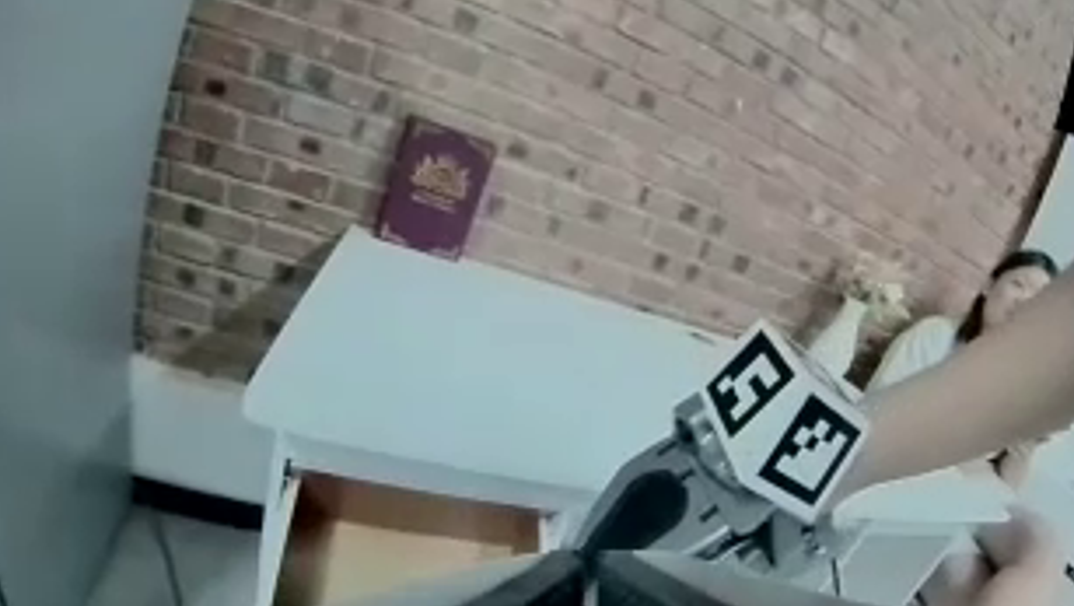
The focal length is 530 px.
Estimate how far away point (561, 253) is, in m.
1.008
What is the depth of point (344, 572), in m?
0.524
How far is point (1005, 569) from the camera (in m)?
0.815
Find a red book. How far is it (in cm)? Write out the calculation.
Location: (439, 176)
Endpoints: (389, 175), (476, 201)
Apparent size = sqrt((476 - 389)**2 + (201 - 175)**2) = 91 px
True size ~ 15.2 cm
Distance = focal length * true size / apparent size = 530 * 15.2 / 91 = 88.5 cm
